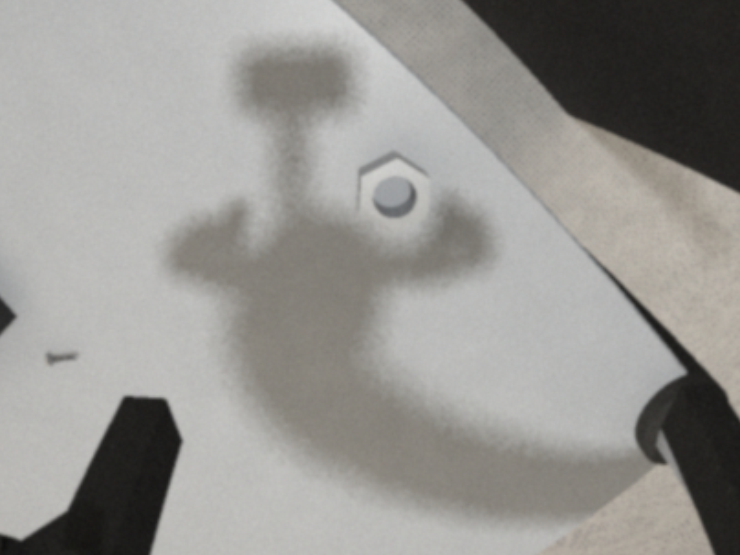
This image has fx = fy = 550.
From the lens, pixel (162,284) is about 33.5 centimetres away.
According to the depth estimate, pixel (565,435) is 41.4 centimetres from the camera.
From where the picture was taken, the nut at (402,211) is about 31.2 centimetres away.
